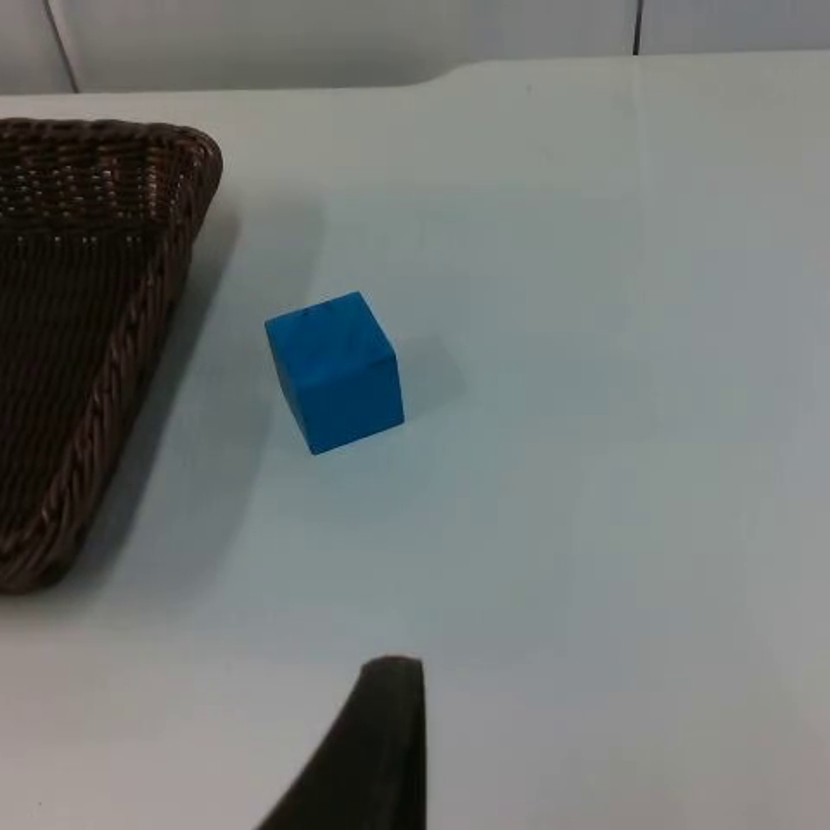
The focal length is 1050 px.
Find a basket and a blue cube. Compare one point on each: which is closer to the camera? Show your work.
Basket: pixel (30, 346), depth ~ 55.2 cm
Blue cube: pixel (336, 370), depth ~ 47.5 cm
Comparison: 47.5 < 55.2
Closer to the camera: blue cube
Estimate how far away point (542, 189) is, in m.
0.64
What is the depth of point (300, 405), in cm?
48.0
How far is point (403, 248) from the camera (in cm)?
60.9
